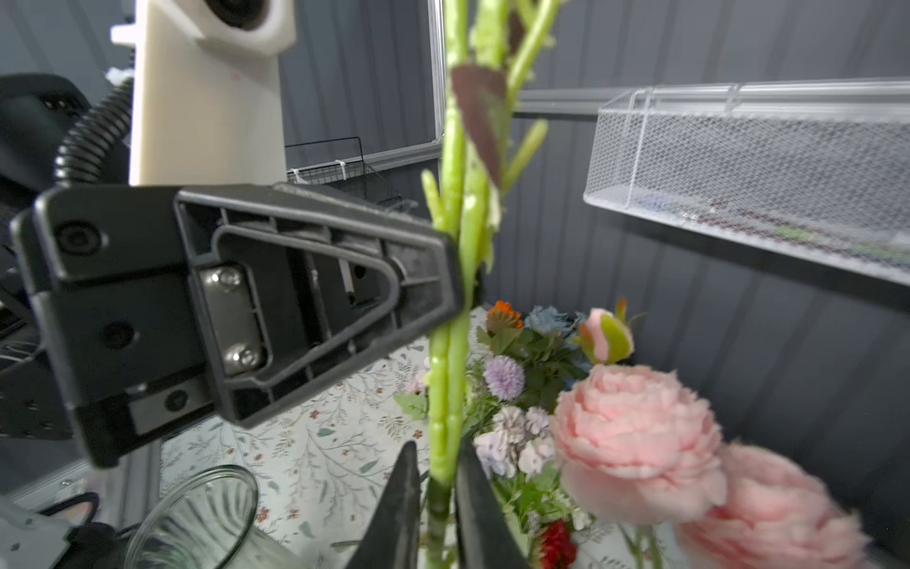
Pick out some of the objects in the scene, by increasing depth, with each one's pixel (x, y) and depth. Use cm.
1. pink peony flower: [635, 445], 12.9 cm
2. pink peony flower: [776, 515], 13.9 cm
3. clear glass vase: [206, 521], 29.9 cm
4. white flower: [530, 462], 39.5 cm
5. white flower: [544, 446], 39.8 cm
6. white flower: [494, 452], 40.6 cm
7. white flower: [510, 419], 40.9 cm
8. white flower: [537, 420], 41.9 cm
9. purple flower: [504, 377], 47.5 cm
10. blue flower: [542, 320], 59.3 cm
11. orange flower: [502, 316], 70.3 cm

